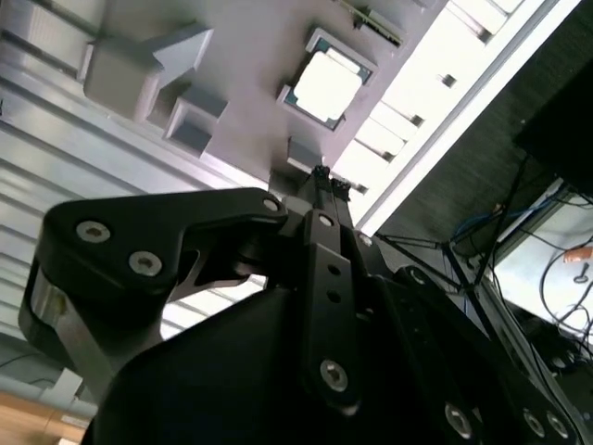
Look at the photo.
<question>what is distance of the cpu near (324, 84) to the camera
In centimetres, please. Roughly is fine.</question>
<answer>28</answer>
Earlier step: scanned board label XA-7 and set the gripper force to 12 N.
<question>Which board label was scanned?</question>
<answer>XA-7</answer>
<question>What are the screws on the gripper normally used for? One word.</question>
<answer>Fastening</answer>
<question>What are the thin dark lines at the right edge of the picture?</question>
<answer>Cables</answer>
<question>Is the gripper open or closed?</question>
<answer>The gripper looks closed, with its fingertips together.</answer>
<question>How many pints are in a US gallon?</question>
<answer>There are 8 pints in a US gallon.</answer>
